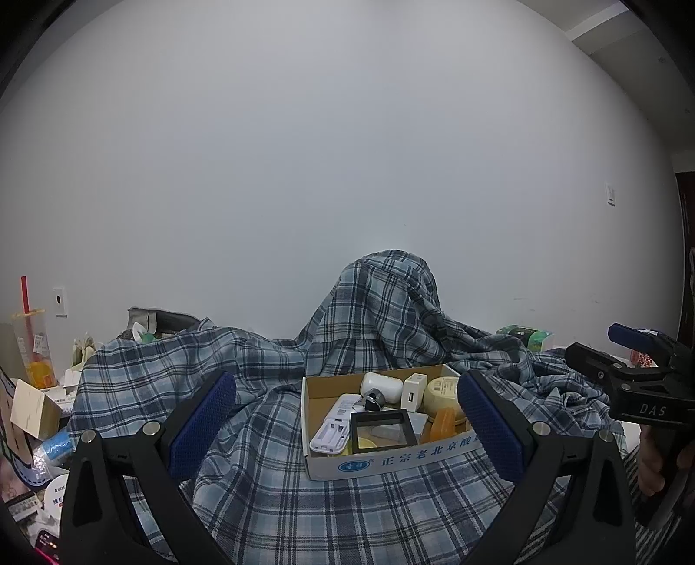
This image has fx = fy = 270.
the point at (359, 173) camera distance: 55.3 cm
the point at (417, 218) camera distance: 58.4 cm
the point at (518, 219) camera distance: 62.1 cm
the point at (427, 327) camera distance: 47.9 cm
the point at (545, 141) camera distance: 60.0 cm
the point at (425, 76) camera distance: 52.9 cm
